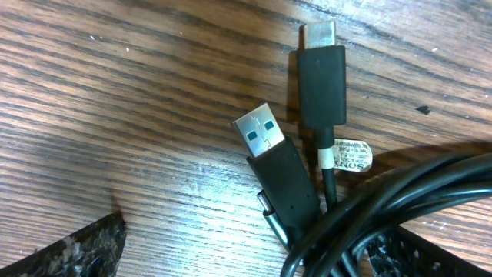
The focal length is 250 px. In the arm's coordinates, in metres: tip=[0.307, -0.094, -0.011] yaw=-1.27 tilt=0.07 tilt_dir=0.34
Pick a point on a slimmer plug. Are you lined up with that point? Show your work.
Slimmer plug: pixel (321, 73)
Going straight down, the gripper lands at: (244, 226)
Offset right in the picture ≈ 0.021 m
Offset up in the picture ≈ 0.058 m
Picture right, in the arm's axes = (cos(yaw), sin(yaw)) = (cos(-1.27), sin(-1.27)) = (0.296, -0.955)
Picture up, in the arm's axes = (-sin(yaw), cos(yaw)) = (0.955, 0.296)
Move = offset right · picture right + offset up · picture up = 0.021 · (0.296, -0.955) + 0.058 · (0.955, 0.296) = (0.062, -0.003) m
New position = tip + move = (0.307, -0.094) + (0.062, -0.003) = (0.369, -0.097) m
Distance to move = √(0.062² + (-0.003)²) = 0.062 m
Lined up (within 0.02 m)? 0.062 ≥ 0.02, so no
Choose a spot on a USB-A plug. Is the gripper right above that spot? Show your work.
USB-A plug: pixel (264, 138)
Going straight down, the gripper lands at: (244, 226)
Offset right in the picture ≈ 0.007 m
Offset up in the picture ≈ 0.039 m
Picture right, in the arm's axes = (cos(yaw), sin(yaw)) = (cos(-1.27), sin(-1.27)) = (0.296, -0.955)
Picture up, in the arm's axes = (-sin(yaw), cos(yaw)) = (0.955, 0.296)
Move = offset right · picture right + offset up · picture up = 0.007 · (0.296, -0.955) + 0.039 · (0.955, 0.296) = (0.039, 0.005) m
New position = tip + move = (0.307, -0.094) + (0.039, 0.005) = (0.346, -0.089) m
Distance to move = √(0.039² + 0.005²) = 0.039 m
Lined up (within 0.02 m)? 0.039 ≥ 0.02, so no
